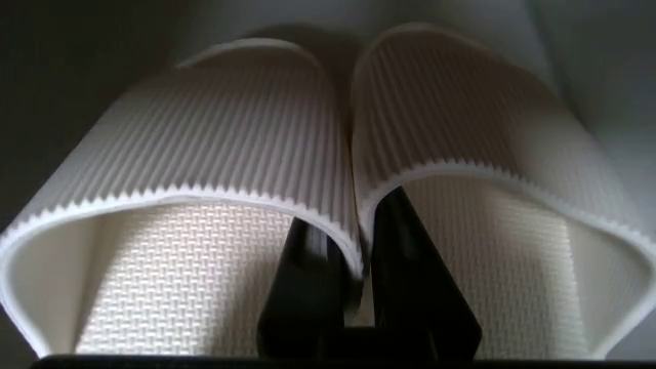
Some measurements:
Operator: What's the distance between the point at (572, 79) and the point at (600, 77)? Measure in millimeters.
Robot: approximately 21 mm
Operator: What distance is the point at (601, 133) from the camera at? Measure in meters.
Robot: approximately 0.30 m
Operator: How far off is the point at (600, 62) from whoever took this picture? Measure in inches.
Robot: approximately 12 in
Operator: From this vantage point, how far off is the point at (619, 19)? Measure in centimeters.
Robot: approximately 28 cm
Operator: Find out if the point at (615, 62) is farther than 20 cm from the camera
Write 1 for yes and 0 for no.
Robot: 1
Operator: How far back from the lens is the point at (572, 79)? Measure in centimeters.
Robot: approximately 32 cm
